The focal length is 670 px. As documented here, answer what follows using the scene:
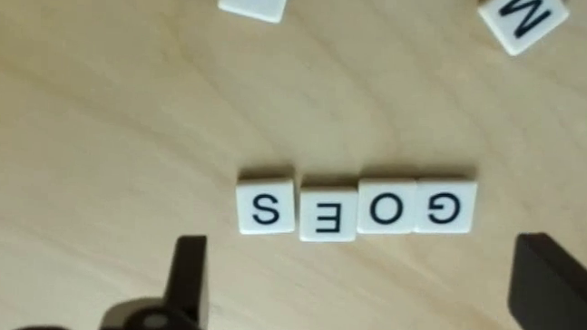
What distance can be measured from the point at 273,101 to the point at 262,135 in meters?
0.012

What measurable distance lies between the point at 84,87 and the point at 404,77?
0.320ft

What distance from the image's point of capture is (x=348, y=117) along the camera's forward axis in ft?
0.687

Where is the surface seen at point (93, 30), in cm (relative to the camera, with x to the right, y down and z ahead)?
(-5.9, -4.0, 19.4)

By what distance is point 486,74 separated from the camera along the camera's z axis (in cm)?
20.6

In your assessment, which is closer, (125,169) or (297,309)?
(125,169)

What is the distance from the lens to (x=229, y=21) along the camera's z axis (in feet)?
0.641

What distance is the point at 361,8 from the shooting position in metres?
0.196

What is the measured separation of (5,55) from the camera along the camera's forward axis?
196 millimetres

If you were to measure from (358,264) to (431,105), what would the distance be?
0.198 feet

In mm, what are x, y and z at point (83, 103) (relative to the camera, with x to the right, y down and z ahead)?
(-65, -19, 203)

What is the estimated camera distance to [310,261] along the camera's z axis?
0.754 feet

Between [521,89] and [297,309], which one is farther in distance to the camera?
[297,309]

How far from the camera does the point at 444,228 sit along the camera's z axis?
0.224 metres

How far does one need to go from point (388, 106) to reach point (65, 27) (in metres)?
0.100

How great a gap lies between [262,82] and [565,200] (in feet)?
0.350

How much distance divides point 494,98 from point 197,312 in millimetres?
124

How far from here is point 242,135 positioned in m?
0.210

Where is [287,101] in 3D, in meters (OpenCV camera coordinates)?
(-0.002, -0.020, 0.206)

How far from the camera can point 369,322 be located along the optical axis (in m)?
0.241

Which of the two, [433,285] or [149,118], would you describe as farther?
[433,285]
